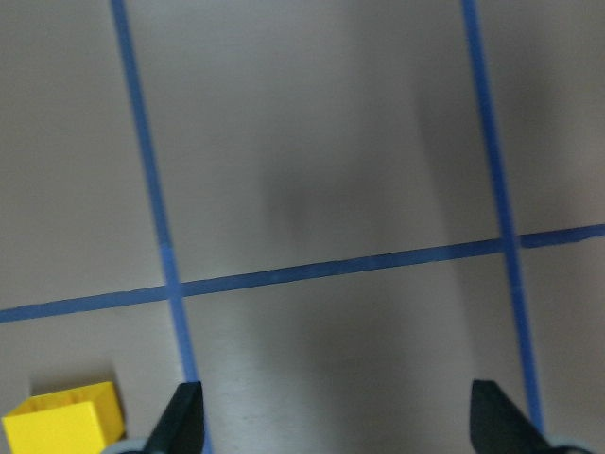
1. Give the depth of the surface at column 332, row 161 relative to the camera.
Approximately 30.3 cm.
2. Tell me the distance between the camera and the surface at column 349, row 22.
The camera is 29.7 cm from the surface at column 349, row 22.
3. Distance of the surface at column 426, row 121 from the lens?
I'd say 30.1 cm.
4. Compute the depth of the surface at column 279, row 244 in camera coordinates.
The surface at column 279, row 244 sits about 30.7 cm away.
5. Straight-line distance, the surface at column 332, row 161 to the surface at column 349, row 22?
It comes to 9.4 cm.
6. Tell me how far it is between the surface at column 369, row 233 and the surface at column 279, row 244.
Close to 6.3 cm.
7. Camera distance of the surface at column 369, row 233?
Maybe 30.7 cm.
